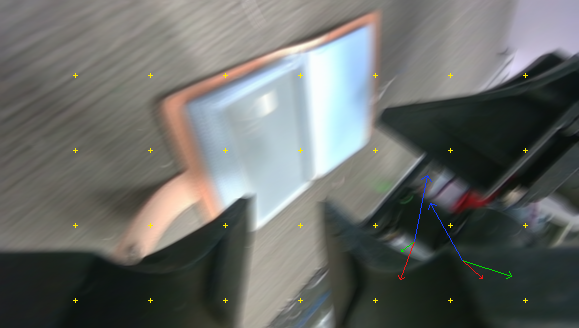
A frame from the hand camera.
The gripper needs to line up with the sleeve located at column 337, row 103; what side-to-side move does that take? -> Something like 35 millimeters to the right.
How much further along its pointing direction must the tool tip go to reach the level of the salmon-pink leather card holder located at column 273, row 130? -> 42 millimeters ahead.
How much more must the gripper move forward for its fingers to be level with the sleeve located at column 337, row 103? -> Estimated 77 millimeters.
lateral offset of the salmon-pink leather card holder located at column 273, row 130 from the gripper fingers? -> About 7 millimeters to the left, I think.
